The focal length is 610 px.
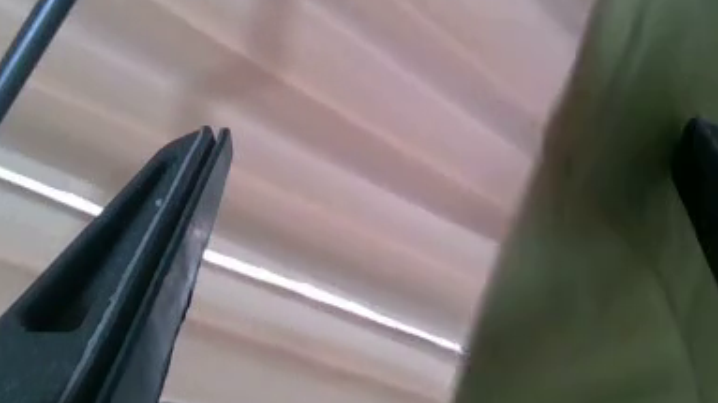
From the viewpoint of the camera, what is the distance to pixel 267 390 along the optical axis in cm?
99.3

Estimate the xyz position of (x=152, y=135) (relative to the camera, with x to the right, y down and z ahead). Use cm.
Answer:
(-25.5, -8.3, 78.2)

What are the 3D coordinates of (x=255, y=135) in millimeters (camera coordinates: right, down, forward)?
(-136, -90, 837)

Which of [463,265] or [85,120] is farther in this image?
[463,265]

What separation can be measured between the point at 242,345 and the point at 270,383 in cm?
8.4

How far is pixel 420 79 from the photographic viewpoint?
0.906 metres

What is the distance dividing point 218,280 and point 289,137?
8.77 inches

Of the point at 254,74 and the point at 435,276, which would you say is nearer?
the point at 254,74

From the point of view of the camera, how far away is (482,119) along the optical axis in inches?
38.54

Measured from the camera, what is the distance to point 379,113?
0.907m

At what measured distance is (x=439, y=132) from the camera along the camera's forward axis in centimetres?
95.6

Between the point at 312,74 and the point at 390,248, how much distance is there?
32.2 cm

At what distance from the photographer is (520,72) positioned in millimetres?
989

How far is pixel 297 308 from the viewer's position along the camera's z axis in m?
0.952

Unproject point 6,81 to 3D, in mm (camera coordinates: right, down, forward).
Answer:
(-263, -91, 475)

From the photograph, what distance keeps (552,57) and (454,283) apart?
43.1cm

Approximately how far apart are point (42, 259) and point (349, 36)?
1.587 feet

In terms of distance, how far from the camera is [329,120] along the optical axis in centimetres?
88.2

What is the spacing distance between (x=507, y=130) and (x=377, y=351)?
17.21 inches

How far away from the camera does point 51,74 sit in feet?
2.317
